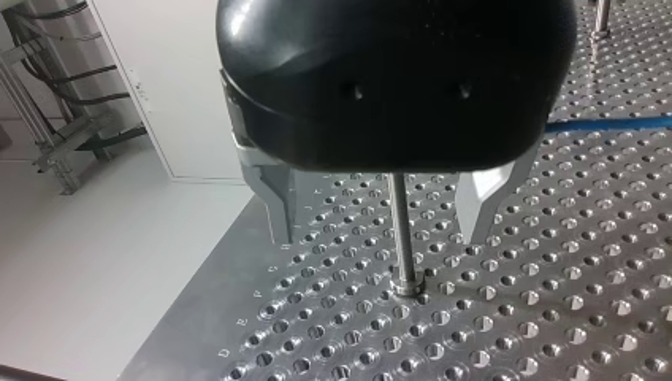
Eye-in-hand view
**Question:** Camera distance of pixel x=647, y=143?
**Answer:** I'd estimate 33 centimeters.

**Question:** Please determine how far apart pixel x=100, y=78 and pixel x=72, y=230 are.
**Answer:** Looks like 62 centimeters.

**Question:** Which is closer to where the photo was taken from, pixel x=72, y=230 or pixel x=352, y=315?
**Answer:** Going with pixel x=352, y=315.

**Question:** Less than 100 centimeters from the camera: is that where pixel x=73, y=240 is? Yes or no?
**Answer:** no

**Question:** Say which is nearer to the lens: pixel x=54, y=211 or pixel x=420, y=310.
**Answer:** Pixel x=420, y=310 is nearer.

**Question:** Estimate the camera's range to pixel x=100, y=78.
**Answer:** That's 188 centimeters.

